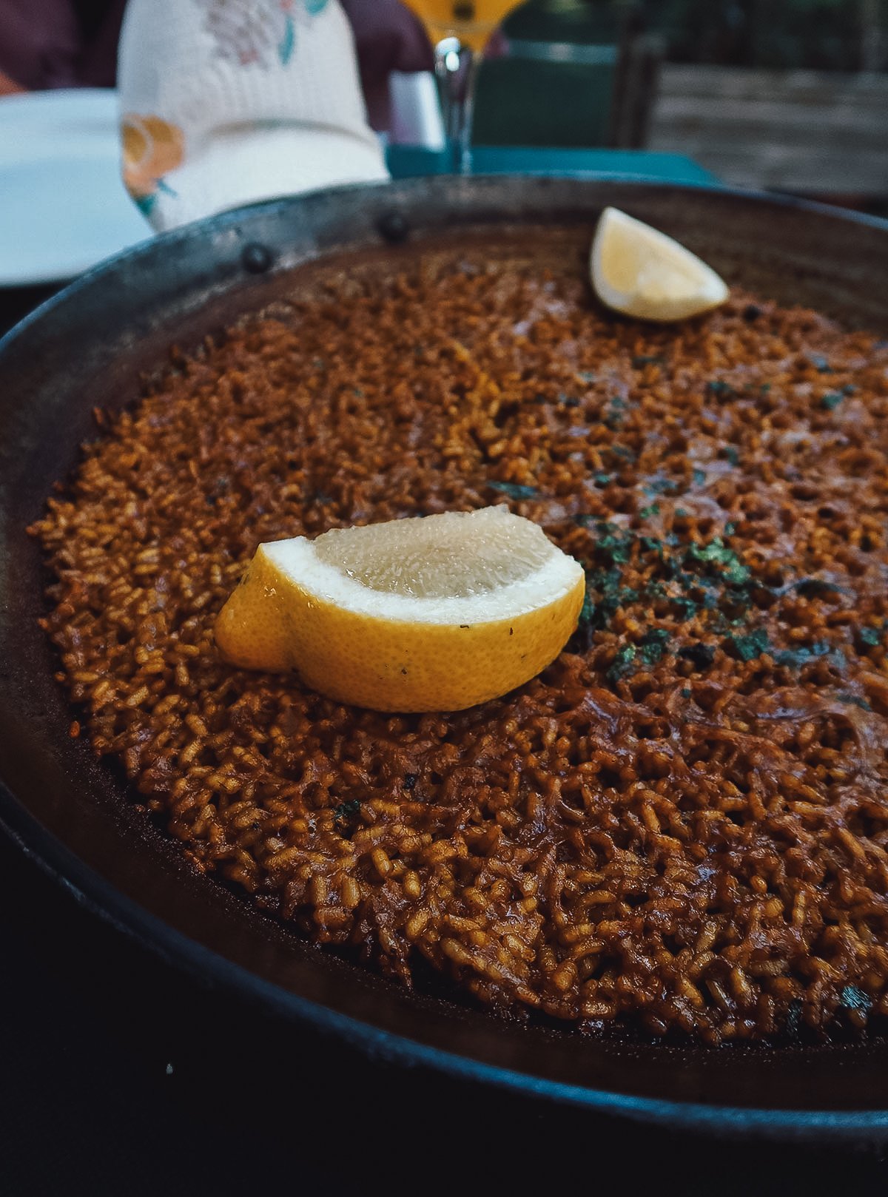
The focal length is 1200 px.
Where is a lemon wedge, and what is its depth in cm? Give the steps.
Pixel: (406, 610)
Edge pixels: (215, 625), (582, 596)
Apparent size = sqrt((582 - 215)^2 + (625 - 596)^2) = 368 px
Actual size ≈ 8.2 cm
Depth = focal length * actual size / apparent size = 1200 * 8.2 / 368 = 26.7 cm
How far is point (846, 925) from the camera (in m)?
0.254
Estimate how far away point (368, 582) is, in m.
0.266
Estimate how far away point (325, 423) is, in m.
0.339
